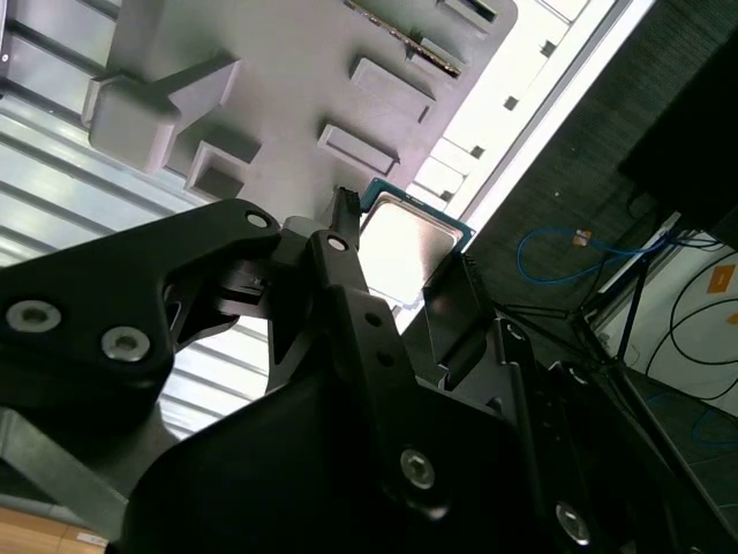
> What's the z-distance of the spot at column 368, row 211 from the camera? I need it in meters. Answer in JSON.
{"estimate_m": 0.140}
> What distance is the spot at column 439, row 34 from the camera at? I need it in meters. Answer in JSON.
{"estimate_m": 0.288}
> The spot at column 111, row 67 — depth? I need it in meters. Answer in JSON.
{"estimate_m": 0.298}
> Depth of the spot at column 340, row 304 from the viewer? I need it in meters. Answer in JSON.
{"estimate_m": 0.088}
> Determine whether the spot at column 276, row 23 is located at a distance greater than 0.5 metres from the camera. Answer in JSON.
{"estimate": false}
> what depth is the spot at column 352, row 146 at
I need it in meters. Answer in JSON.
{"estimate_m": 0.317}
> What's the depth to the spot at column 95, row 257? I need it in meters. Answer in JSON.
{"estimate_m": 0.075}
